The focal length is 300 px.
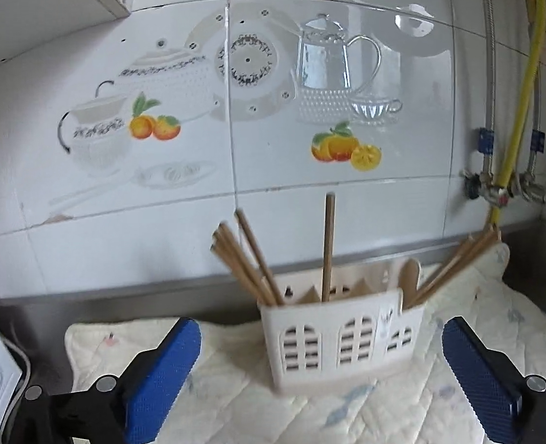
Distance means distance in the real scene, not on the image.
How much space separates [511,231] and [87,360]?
0.778 metres

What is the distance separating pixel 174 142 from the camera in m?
0.341

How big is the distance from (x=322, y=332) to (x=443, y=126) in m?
0.345

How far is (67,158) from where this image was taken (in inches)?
12.55

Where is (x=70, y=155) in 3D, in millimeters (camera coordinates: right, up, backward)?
(-265, 86, -319)

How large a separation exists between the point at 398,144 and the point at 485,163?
15.8cm

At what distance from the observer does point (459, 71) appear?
35.8cm

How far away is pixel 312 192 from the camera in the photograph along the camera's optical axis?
39.1 cm

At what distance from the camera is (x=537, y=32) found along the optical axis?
0.257 m

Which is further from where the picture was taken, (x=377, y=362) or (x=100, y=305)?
(x=100, y=305)

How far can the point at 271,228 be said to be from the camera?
0.399 meters

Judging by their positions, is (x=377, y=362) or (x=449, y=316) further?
(x=449, y=316)

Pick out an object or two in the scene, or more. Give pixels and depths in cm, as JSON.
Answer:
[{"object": "white utensil holder", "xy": [341, 339], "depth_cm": 29.7}]

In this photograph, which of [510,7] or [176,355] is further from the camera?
[510,7]

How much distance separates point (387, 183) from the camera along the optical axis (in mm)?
404

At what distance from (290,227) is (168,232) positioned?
0.534ft

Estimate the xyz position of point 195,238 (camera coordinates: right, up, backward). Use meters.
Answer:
(-0.102, -0.021, -0.386)

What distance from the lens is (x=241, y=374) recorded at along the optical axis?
1.196ft
